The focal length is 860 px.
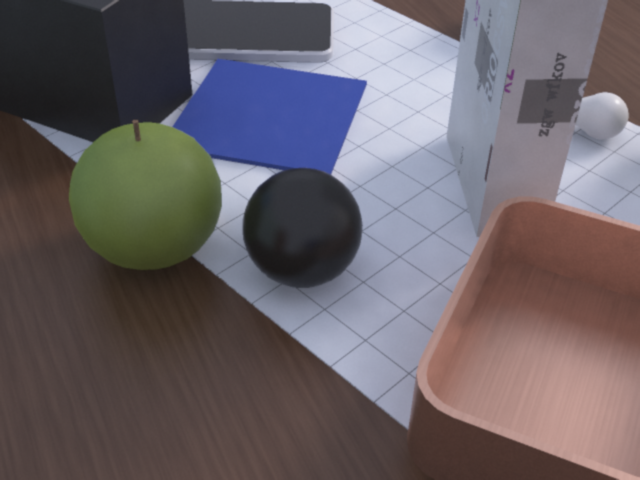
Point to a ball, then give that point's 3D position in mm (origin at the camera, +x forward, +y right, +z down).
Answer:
(302, 227), at (375, -8, -5)

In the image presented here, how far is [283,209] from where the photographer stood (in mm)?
378

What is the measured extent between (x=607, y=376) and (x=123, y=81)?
290mm

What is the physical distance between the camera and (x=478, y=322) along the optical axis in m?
0.395

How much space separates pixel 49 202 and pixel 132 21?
0.350 ft

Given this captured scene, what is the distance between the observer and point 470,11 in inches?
17.32

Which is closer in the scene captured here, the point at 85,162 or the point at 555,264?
the point at 85,162

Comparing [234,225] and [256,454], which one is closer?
[256,454]

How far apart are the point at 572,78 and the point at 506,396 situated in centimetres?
14.3

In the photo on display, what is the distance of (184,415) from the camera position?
1.177ft

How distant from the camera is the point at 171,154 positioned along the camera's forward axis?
1.269 feet

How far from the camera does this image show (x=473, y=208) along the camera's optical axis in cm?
44.7

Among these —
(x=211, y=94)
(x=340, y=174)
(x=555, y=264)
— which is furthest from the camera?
(x=211, y=94)

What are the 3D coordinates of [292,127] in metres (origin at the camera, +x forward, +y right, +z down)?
(0.509, -0.016, -0.067)

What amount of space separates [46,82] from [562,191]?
0.296 meters

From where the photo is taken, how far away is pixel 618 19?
24.57 inches

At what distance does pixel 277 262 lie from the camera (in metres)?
0.383

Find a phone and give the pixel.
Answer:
[259, 31]

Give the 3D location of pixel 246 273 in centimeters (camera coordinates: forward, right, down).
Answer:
(42.1, -3.6, 1.6)
